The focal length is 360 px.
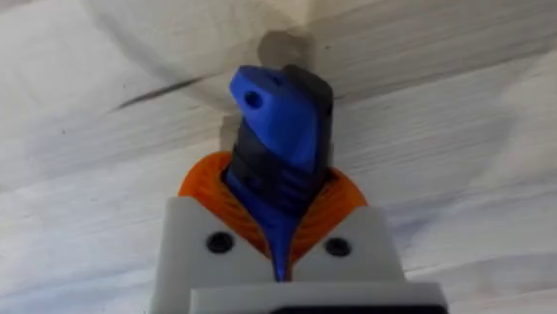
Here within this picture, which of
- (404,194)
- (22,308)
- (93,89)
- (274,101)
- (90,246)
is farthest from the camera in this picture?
(22,308)

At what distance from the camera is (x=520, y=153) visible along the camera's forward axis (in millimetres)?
205

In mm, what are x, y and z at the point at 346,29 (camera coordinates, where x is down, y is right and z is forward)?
(-61, 32, 171)

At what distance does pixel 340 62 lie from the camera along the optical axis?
0.588 ft

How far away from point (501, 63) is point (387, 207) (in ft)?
0.337

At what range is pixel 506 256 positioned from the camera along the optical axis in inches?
9.78

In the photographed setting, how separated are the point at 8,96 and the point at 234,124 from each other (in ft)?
0.408

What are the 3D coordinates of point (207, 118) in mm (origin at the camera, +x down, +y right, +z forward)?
(-21, -40, 198)

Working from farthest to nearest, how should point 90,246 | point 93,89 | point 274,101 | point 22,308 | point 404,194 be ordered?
point 22,308
point 90,246
point 404,194
point 93,89
point 274,101

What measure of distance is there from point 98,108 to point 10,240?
5.42 inches

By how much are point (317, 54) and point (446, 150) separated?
9.4 cm

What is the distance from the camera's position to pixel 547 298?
0.270 m

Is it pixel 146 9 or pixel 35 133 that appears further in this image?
pixel 35 133

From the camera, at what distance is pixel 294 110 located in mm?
165

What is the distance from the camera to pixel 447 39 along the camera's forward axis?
0.564 ft

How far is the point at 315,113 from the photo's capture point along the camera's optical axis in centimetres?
16.6

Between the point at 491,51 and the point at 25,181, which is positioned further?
the point at 25,181

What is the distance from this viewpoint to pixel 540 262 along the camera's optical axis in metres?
0.250

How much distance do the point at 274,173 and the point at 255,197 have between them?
16mm

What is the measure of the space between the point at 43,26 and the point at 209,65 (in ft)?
0.270

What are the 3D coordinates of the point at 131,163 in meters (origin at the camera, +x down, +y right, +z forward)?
(0.004, -0.089, 0.216)

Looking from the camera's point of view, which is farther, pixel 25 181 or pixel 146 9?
pixel 25 181

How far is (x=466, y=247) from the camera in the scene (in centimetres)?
24.5
